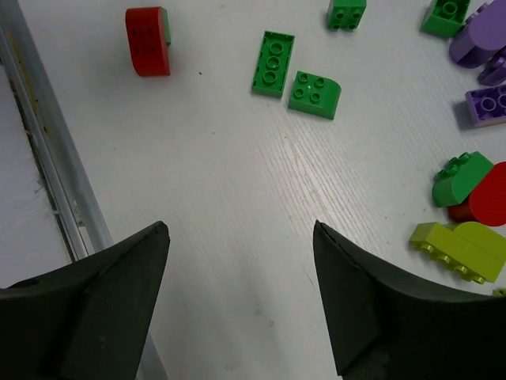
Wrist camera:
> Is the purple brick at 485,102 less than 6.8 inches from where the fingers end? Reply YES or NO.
NO
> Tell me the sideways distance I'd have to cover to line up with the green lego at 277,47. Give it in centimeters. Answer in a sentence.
The left/right gap between the gripper fingers and the green lego at 277,47 measures 2.9 centimeters to the right.
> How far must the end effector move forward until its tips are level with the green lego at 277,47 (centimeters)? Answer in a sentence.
For the fingertips to be even with the green lego at 277,47, the arm must advance 23.7 centimeters.
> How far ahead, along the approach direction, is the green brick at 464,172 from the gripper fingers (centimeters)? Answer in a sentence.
Only counting the approach direction, the green brick at 464,172 is forward of the fingertip plane by 10.3 centimeters.
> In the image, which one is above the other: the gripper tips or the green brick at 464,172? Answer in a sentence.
In the image, the green brick at 464,172 is above the gripper tips.
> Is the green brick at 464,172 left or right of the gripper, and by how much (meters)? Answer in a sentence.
Lining my fingers up with the green brick at 464,172 takes a sideways move of 0.189 meters to the right.
